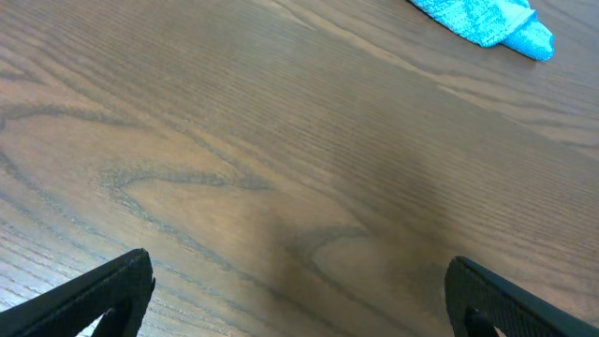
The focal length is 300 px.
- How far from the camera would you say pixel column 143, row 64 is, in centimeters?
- 25.2 cm
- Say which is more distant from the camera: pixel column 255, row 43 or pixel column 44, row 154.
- Pixel column 255, row 43
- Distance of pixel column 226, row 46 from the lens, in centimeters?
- 27.9 cm
